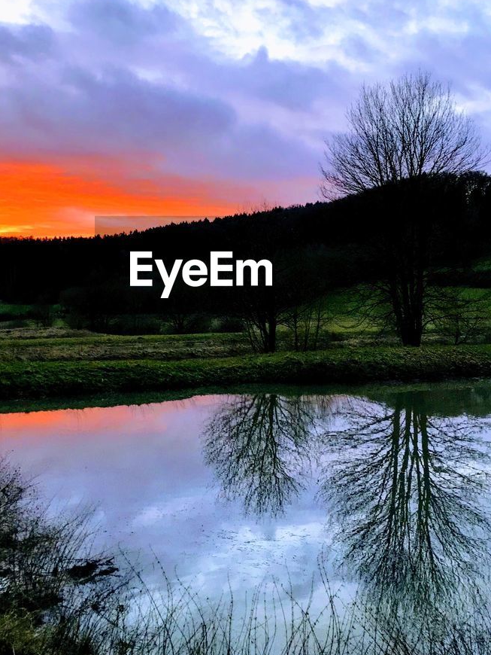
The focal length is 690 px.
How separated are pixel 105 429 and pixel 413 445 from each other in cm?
683

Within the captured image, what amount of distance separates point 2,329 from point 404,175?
29.4 meters

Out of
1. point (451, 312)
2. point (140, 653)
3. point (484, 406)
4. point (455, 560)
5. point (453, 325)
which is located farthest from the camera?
point (453, 325)

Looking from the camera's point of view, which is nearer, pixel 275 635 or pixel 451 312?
pixel 275 635

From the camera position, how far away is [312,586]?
7.38 metres

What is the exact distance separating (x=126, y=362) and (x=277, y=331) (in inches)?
435

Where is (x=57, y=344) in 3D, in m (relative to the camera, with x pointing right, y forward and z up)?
(-8.25, 29.84, -0.74)

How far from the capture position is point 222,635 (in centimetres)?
595

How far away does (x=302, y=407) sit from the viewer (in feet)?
62.4

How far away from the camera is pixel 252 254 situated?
96.4ft

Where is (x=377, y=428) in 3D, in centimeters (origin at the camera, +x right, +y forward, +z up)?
(301, 1618, -227)

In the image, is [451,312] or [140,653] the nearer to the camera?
[140,653]

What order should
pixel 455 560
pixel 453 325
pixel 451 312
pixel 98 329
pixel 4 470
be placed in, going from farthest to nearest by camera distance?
pixel 98 329
pixel 453 325
pixel 451 312
pixel 4 470
pixel 455 560

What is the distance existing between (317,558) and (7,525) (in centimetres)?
397

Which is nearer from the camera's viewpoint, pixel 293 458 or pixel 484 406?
pixel 293 458

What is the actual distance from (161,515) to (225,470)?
110 inches

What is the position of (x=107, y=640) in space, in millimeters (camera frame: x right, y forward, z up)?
(-1212, 6160, -2705)

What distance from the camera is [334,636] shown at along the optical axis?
19.6 ft

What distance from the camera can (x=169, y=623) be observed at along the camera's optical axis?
6.42 metres

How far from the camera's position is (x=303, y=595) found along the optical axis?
7215 millimetres

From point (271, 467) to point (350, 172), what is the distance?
55.3ft

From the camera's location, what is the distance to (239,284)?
28.3 metres

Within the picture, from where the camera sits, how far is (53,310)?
5377cm
